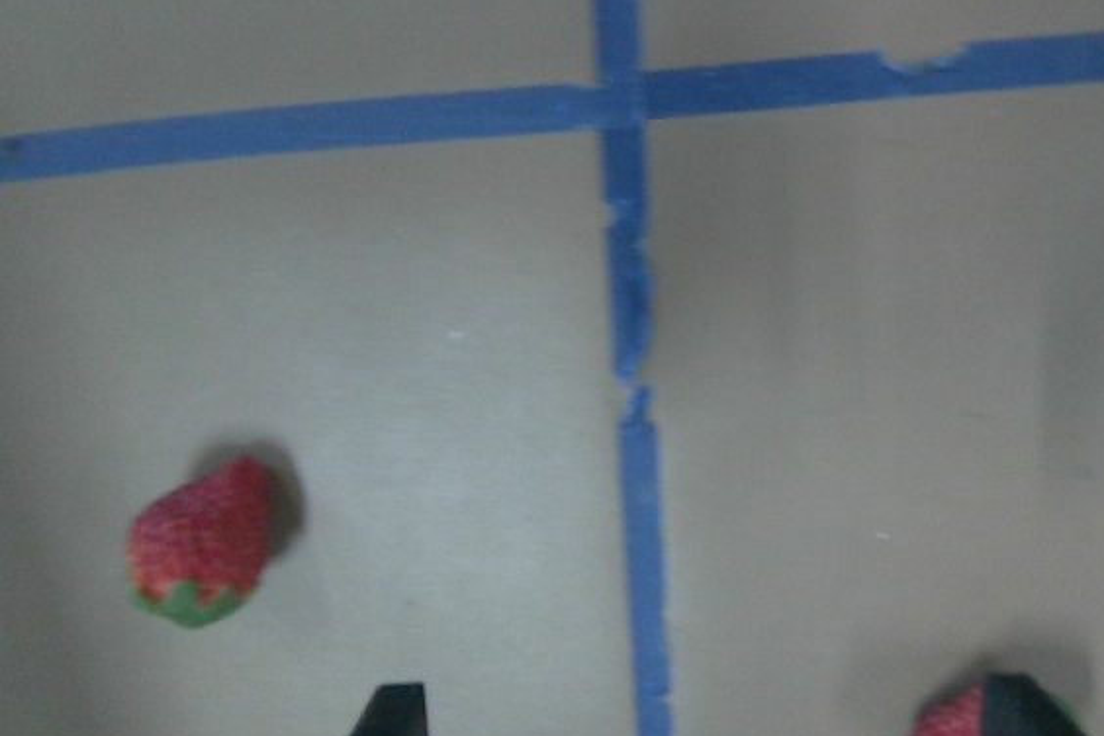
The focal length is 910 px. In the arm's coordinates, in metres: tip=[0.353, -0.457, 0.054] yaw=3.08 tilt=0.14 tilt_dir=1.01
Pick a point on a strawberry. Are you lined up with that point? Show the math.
Strawberry: pixel (198, 545)
Spot straight below the gripper: (699, 555)
Gap right in the picture ≈ -0.114 m
Gap up in the picture ≈ 0.010 m
Picture right, in the arm's axes = (cos(yaw), sin(yaw)) = (cos(3.08), sin(3.08)) = (-0.998, 0.062)
Picture up, in the arm's axes = (-sin(yaw), cos(yaw)) = (-0.062, -0.998)
Move = gap right * picture right + gap up * picture up = -0.114 * (-0.998, 0.062) + 0.010 * (-0.062, -0.998) = (0.113, -0.017) m
Goal = tip + move = (0.353, -0.457) + (0.113, -0.017) = (0.466, -0.474) m
Length of the move = sqrt(0.113^2 + (-0.017)^2) = 0.114 m
Lined up (within 0.02 m)? 0.114 >= 0.02, so no
